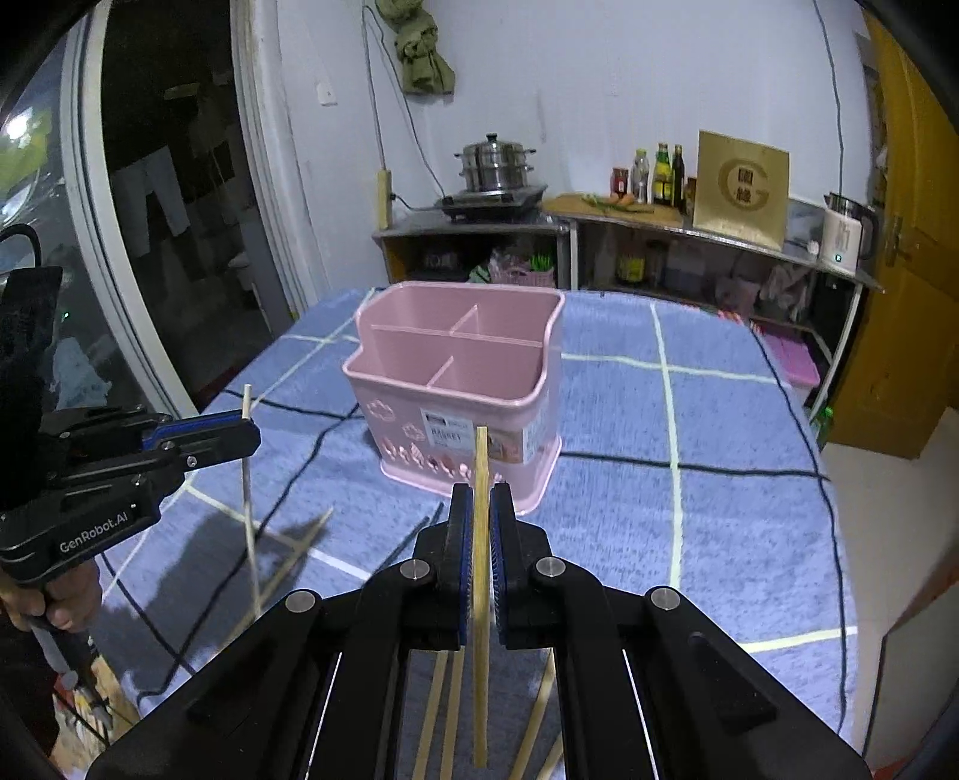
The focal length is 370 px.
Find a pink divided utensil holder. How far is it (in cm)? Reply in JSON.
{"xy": [448, 359], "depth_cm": 26.6}
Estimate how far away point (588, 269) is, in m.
1.259
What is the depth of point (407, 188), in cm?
135.3
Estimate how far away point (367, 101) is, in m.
1.003
